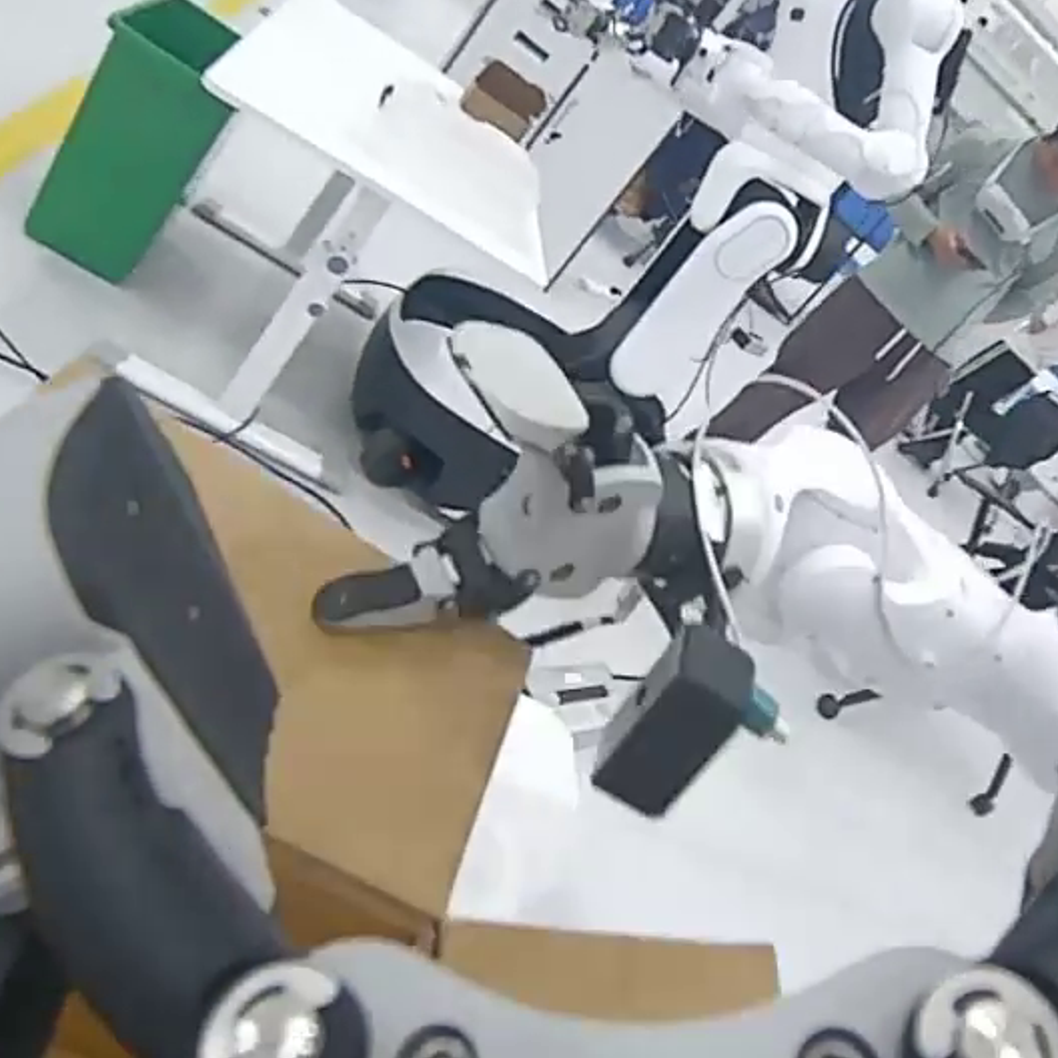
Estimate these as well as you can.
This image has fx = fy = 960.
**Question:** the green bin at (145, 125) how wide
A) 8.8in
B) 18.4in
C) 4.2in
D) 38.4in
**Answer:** A) 8.8in

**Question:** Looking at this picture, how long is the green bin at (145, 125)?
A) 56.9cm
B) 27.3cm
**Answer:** A) 56.9cm

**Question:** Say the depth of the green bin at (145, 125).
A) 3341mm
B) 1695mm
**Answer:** B) 1695mm

